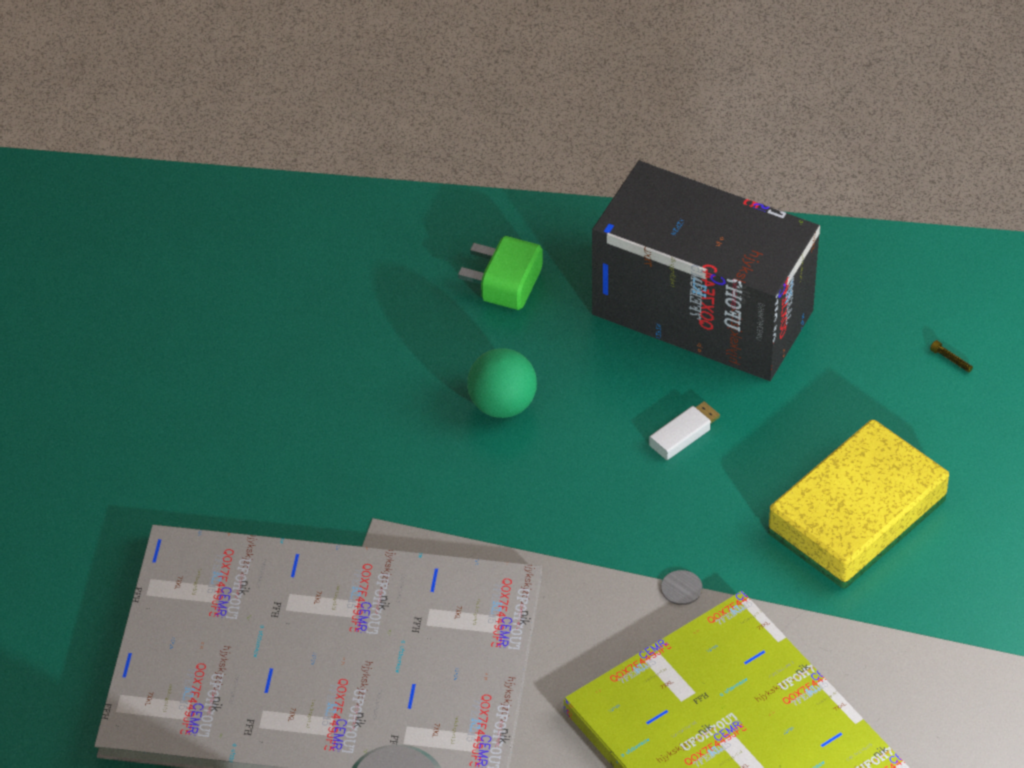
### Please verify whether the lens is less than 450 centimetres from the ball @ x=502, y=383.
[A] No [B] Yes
B

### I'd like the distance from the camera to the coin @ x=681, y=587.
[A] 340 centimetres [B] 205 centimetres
B

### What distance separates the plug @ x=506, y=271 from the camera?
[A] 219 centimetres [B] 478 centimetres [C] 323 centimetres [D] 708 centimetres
A

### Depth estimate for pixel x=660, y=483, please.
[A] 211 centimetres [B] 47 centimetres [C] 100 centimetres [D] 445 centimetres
A

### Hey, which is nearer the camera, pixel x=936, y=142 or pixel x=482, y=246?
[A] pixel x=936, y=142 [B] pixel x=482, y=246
B

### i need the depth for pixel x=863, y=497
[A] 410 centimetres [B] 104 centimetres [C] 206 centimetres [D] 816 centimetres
C

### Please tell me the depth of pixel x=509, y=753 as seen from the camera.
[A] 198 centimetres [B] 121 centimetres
A

